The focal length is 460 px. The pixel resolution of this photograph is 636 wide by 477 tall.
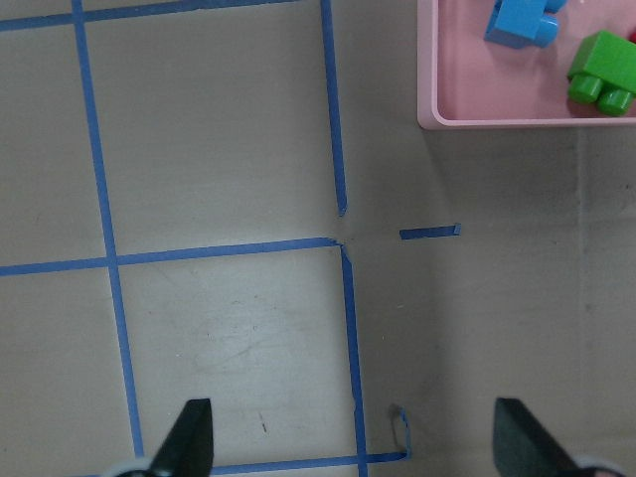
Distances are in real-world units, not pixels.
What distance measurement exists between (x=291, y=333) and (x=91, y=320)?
0.210 m

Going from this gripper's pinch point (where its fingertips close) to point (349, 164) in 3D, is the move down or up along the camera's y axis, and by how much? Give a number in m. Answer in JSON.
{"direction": "up", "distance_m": 0.134}

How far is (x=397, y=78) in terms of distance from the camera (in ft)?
1.477

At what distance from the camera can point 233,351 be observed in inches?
19.16

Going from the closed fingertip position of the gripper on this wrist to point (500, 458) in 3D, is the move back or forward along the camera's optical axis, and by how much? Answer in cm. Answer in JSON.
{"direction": "back", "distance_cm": 1.9}

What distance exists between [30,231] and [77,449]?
0.242 m

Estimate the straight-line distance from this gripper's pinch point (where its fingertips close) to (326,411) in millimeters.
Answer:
357

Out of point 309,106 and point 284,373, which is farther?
point 284,373

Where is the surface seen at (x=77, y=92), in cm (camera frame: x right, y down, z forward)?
(-24.1, -14.6, 45.5)

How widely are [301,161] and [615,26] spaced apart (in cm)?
33.0

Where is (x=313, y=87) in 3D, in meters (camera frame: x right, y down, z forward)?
(-0.007, -0.150, 0.452)

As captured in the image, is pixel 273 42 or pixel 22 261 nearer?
pixel 273 42

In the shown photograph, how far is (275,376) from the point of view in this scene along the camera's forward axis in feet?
1.606

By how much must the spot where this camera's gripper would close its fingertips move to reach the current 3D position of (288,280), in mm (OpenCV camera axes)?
(-45, -16, 316)

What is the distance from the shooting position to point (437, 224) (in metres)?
0.468

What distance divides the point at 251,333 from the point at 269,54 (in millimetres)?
282

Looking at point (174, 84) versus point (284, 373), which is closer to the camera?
point (174, 84)

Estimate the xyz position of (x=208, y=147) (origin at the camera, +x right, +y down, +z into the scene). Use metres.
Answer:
(-0.112, -0.093, 0.461)

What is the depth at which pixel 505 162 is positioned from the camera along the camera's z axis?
0.460 metres

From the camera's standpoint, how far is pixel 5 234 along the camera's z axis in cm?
47.3

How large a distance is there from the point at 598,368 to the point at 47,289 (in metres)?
0.584

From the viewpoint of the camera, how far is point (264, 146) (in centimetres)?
46.0

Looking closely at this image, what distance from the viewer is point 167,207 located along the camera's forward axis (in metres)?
0.469

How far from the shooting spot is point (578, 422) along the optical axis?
49.2 centimetres

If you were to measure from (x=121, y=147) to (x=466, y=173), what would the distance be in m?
0.346
